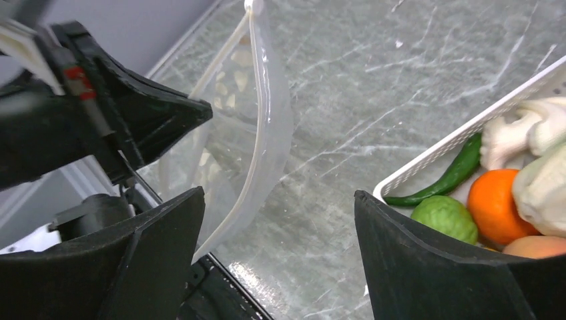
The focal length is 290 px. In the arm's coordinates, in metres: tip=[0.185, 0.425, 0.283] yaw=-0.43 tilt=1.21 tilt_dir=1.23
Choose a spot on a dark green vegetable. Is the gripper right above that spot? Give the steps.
Dark green vegetable: at (448, 176)
Where the gripper would land: (331, 234)
Offset right in the image: about 0.149 m
Offset up in the image: about 0.065 m
Image right, in the arm's axes = (cos(yaw), sin(yaw)) = (cos(-0.43), sin(-0.43)) = (0.909, -0.417)
Image up, in the arm's axes = (-sin(yaw), cos(yaw)) = (0.417, 0.909)
Move = offset right * image right + offset up * image up = 0.149 * (0.909, -0.417) + 0.065 * (0.417, 0.909) = (0.163, -0.003) m
Target = tip + move = (0.185, 0.425) + (0.163, -0.003) = (0.348, 0.422) m
Length of the move = sqrt(0.163^2 + (-0.003)^2) = 0.163 m
Lined up (within 0.02 m)? 0.163 >= 0.02, so no
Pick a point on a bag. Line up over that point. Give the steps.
Bag: at (264, 113)
Where the gripper would land: (331, 234)
Offset right in the image: about -0.025 m
Offset up in the image: about 0.074 m
Image right, in the arm's axes = (cos(yaw), sin(yaw)) = (cos(-0.43), sin(-0.43)) = (0.909, -0.417)
Image up, in the arm's axes = (-sin(yaw), cos(yaw)) = (0.417, 0.909)
Move = offset right * image right + offset up * image up = -0.025 * (0.909, -0.417) + 0.074 * (0.417, 0.909) = (0.008, 0.078) m
Target = tip + move = (0.185, 0.425) + (0.008, 0.078) = (0.193, 0.503) m
Length of the move = sqrt(0.008^2 + 0.078^2) = 0.078 m
Lined up already (within 0.02 m)? 0.078 >= 0.02, so no
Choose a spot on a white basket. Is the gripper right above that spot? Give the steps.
White basket: at (434, 153)
Where the gripper would land: (331, 234)
Offset right in the image: about 0.127 m
Offset up in the image: about 0.083 m
Image right, in the arm's axes = (cos(yaw), sin(yaw)) = (cos(-0.43), sin(-0.43)) = (0.909, -0.417)
Image up, in the arm's axes = (-sin(yaw), cos(yaw)) = (0.417, 0.909)
Move = offset right * image right + offset up * image up = 0.127 * (0.909, -0.417) + 0.083 * (0.417, 0.909) = (0.150, 0.022) m
Target = tip + move = (0.185, 0.425) + (0.150, 0.022) = (0.335, 0.447) m
Length of the move = sqrt(0.150^2 + 0.022^2) = 0.152 m
Lined up (within 0.02 m)? 0.152 >= 0.02, so no
